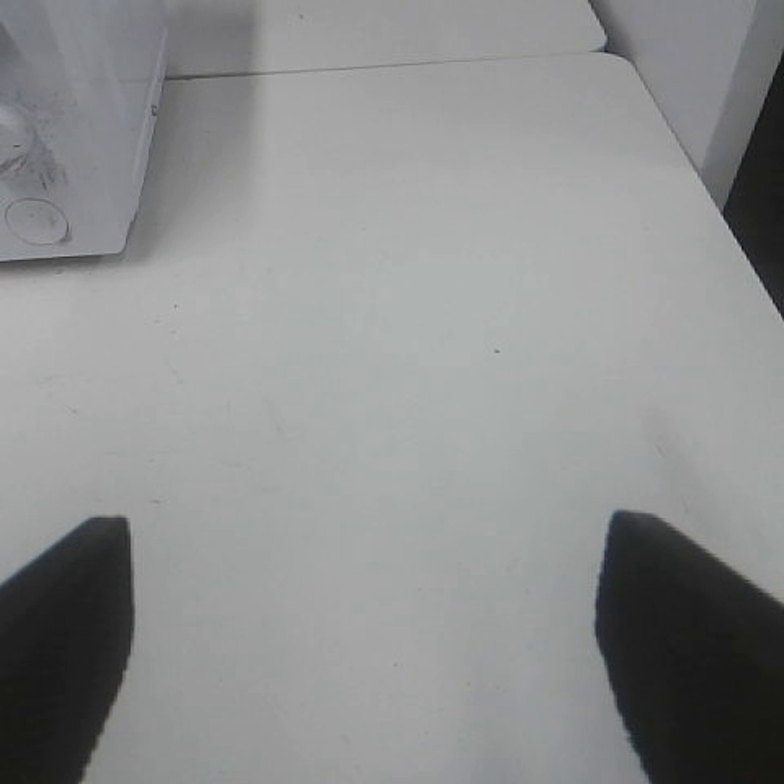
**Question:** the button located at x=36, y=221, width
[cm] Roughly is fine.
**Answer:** 4cm.

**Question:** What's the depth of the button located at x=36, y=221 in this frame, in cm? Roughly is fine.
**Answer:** 50cm.

